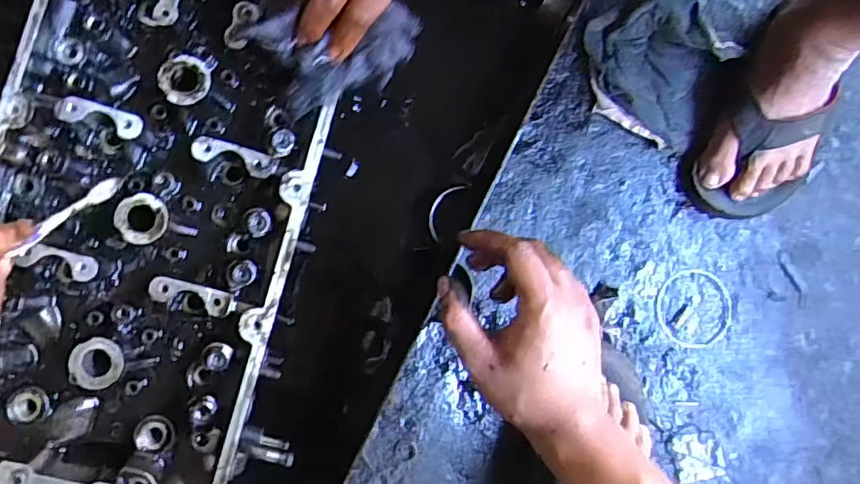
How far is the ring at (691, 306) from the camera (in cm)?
57.5
